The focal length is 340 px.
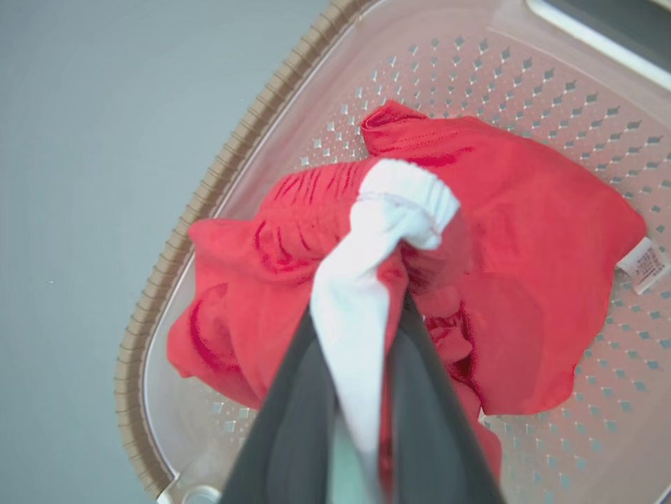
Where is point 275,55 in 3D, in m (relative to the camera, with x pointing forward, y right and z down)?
(0.329, -0.058, -0.192)

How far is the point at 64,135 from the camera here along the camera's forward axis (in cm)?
39.4

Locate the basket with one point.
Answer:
(394,69)

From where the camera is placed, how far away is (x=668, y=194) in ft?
0.618

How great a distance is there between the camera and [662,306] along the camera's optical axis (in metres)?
0.194

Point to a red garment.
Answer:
(534, 246)

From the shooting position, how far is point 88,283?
0.388 m

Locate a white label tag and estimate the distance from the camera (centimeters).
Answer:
(644, 264), 21.6 centimeters

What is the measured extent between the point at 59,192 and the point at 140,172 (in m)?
0.115

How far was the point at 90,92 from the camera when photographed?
0.384 metres

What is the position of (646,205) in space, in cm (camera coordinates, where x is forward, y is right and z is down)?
(20.8, 20.4, -3.0)

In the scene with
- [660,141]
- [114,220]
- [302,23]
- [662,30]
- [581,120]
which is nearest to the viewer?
[662,30]

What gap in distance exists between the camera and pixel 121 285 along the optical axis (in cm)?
37.7

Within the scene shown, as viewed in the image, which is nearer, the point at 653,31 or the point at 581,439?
the point at 653,31

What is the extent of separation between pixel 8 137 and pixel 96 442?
1.246ft

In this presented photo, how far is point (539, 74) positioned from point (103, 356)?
1.560ft

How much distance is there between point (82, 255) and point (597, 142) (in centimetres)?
49.0

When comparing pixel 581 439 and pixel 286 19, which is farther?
pixel 286 19

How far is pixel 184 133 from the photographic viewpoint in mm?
355

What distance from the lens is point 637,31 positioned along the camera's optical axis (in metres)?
0.134
